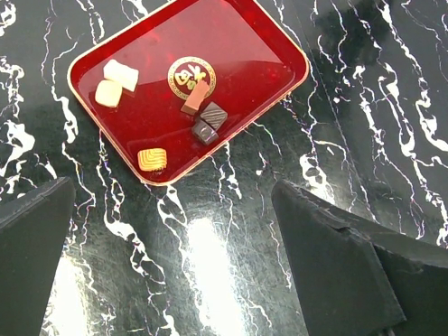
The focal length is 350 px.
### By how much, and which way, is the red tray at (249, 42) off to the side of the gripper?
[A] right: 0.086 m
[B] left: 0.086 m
A

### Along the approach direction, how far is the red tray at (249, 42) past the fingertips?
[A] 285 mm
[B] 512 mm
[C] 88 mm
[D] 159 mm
A

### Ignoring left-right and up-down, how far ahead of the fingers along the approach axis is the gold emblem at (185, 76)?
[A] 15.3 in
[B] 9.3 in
B

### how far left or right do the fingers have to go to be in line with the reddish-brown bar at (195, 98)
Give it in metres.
Right: 0.019 m

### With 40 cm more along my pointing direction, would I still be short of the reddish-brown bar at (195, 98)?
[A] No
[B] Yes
A

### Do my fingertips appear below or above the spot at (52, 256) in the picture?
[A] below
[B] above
B

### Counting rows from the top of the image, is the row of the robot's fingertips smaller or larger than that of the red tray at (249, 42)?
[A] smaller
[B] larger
B

